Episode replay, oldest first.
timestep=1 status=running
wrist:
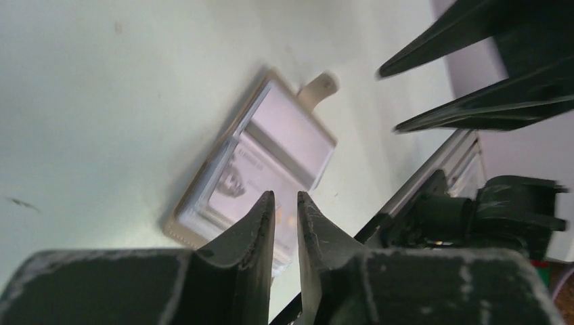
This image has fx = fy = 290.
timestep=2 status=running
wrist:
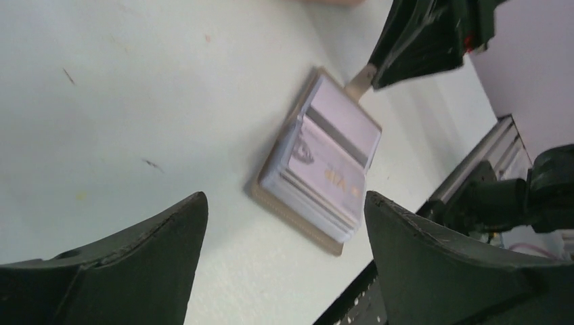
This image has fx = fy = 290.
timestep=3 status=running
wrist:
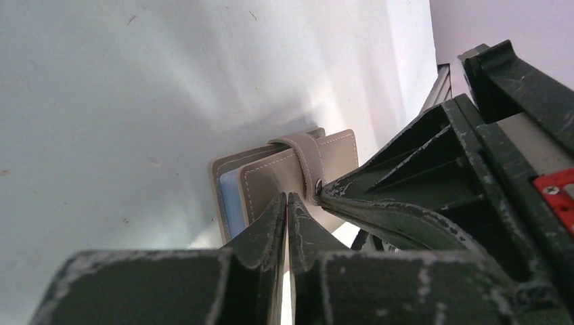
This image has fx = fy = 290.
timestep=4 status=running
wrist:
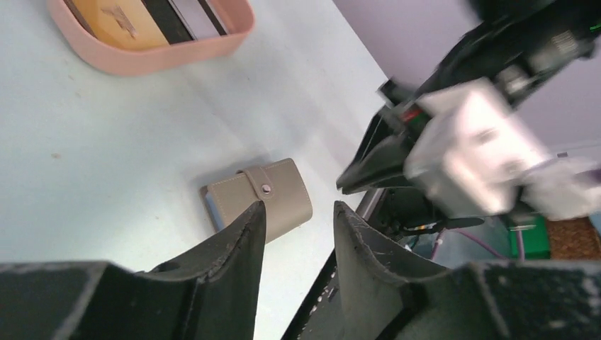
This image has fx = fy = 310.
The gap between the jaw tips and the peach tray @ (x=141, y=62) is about 21.5 centimetres.
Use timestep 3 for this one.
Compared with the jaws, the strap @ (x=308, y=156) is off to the right.
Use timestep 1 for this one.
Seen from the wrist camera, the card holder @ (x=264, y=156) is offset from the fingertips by 1.7 centimetres to the left.
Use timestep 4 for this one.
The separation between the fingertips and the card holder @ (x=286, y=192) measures 16.5 centimetres.
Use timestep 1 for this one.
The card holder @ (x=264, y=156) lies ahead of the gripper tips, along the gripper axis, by 7.2 centimetres.
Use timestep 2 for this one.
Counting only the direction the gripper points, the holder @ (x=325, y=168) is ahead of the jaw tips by 7.5 centimetres.
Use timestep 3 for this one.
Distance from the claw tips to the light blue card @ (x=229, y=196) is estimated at 2.8 centimetres.
